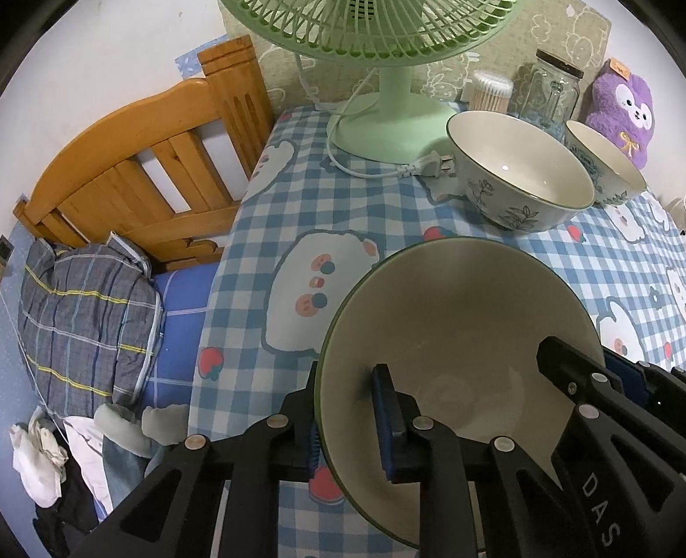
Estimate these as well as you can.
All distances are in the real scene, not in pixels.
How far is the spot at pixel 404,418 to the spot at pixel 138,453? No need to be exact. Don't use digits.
Fifty-two centimetres

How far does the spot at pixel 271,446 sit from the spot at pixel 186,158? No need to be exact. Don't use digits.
Forty-nine centimetres

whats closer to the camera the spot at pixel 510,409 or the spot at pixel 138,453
The spot at pixel 510,409

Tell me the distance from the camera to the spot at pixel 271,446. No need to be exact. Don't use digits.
Six centimetres

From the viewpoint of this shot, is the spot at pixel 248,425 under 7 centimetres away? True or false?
False

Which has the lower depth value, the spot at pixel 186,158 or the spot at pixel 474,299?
The spot at pixel 474,299

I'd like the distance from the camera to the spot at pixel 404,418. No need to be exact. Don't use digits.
Eight centimetres

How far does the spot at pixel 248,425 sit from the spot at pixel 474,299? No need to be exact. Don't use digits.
Fifteen centimetres

